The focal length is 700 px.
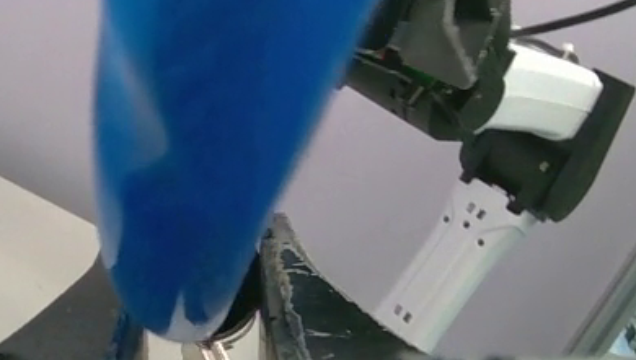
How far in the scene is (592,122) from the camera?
54.0cm

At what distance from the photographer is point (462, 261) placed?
58.3 centimetres

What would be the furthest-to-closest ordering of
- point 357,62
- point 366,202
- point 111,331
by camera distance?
point 366,202
point 357,62
point 111,331

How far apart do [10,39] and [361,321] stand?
0.971 metres

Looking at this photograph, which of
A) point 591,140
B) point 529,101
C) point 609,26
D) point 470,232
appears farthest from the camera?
point 609,26

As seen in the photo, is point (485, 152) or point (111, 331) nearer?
point (111, 331)

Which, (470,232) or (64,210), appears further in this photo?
(64,210)

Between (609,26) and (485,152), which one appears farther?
(609,26)

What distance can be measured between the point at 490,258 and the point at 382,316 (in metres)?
0.103

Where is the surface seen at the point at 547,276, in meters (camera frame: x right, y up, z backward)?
(0.278, -0.118, -0.921)

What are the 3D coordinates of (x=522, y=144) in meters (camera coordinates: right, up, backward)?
(0.153, 0.028, -0.557)

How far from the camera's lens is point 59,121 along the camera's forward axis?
955 mm

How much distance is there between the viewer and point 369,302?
96.4 centimetres

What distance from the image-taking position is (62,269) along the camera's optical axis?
0.814 metres

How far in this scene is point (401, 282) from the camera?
0.609 metres

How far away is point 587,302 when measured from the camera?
3.033 ft

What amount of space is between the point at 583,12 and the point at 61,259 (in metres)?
0.671

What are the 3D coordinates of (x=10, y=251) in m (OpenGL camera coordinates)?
(-0.367, -0.087, -0.800)

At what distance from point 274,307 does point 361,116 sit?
0.796m

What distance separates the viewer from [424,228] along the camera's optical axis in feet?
3.016

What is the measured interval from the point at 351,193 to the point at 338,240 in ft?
0.228

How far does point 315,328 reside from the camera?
87 mm

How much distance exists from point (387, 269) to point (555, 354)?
234 millimetres
